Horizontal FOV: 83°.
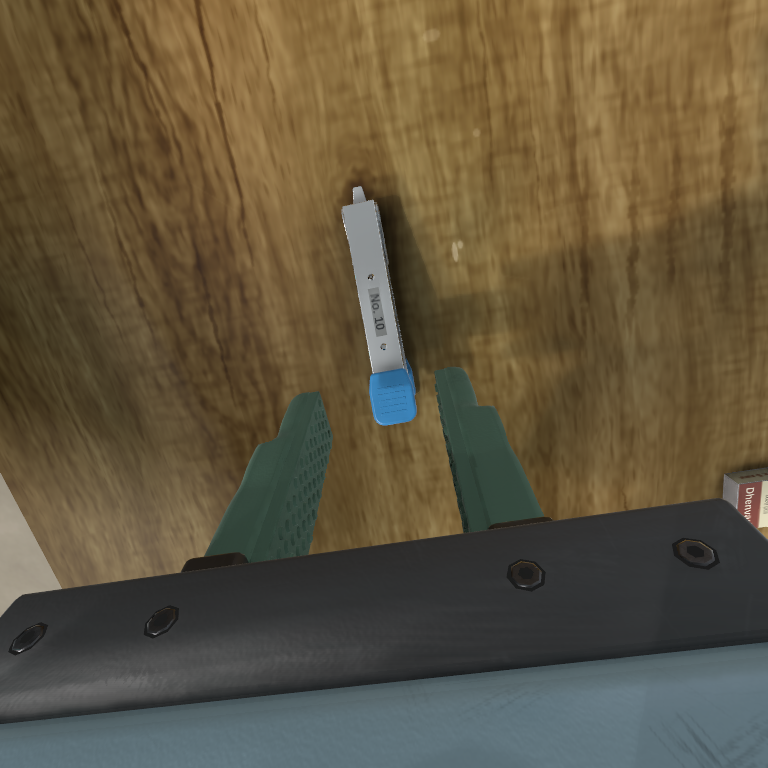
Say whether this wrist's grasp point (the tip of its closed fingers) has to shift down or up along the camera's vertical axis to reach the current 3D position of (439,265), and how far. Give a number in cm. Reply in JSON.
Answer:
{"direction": "up", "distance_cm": 6.8}

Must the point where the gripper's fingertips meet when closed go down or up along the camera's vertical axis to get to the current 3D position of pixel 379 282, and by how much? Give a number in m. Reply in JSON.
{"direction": "up", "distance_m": 0.053}

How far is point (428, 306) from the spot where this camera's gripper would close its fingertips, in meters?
0.091

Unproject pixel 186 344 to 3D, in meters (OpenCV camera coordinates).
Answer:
(-0.108, -0.022, 0.236)

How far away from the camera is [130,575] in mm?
289

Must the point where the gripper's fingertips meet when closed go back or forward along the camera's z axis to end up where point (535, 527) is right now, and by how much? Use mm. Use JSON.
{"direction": "back", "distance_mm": 91}

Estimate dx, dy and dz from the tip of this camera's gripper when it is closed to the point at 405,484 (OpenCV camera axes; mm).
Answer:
(14, 53, 107)

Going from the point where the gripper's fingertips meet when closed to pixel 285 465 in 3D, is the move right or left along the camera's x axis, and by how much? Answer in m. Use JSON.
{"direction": "left", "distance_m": 0.025}

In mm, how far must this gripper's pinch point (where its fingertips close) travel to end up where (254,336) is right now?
112

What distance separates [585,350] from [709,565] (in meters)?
0.196

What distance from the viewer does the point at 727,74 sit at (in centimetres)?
18.9

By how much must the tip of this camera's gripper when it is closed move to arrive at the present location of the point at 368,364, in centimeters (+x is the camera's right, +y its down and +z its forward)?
(-0.8, -1.8, 8.4)

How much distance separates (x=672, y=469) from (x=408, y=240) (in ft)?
0.660

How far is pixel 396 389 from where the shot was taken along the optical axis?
0.190m

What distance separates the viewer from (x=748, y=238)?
0.210 metres

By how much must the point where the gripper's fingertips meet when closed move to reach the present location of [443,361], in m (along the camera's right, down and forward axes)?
(0.033, -0.020, 0.082)

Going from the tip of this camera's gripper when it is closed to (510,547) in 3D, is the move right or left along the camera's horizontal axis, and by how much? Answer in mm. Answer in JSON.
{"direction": "right", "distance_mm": 18}

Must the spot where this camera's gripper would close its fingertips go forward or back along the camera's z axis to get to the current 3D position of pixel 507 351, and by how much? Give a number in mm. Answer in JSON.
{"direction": "forward", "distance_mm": 79}

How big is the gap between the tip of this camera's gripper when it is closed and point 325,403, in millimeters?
98

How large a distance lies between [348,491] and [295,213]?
160mm
